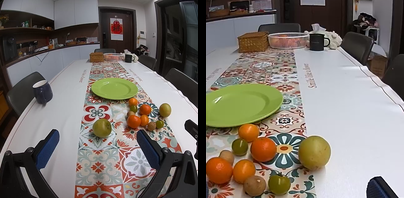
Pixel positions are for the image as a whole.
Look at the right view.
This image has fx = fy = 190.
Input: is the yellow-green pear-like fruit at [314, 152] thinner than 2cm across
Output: No.
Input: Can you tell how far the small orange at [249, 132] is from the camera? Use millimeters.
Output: 333mm.
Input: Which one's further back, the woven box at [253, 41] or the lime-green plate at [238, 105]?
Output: The woven box.
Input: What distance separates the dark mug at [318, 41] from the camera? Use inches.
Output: 39.8in.
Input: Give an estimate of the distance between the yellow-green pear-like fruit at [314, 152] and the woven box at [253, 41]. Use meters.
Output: 0.949m.
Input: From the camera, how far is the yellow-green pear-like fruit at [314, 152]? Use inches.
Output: 10.2in.
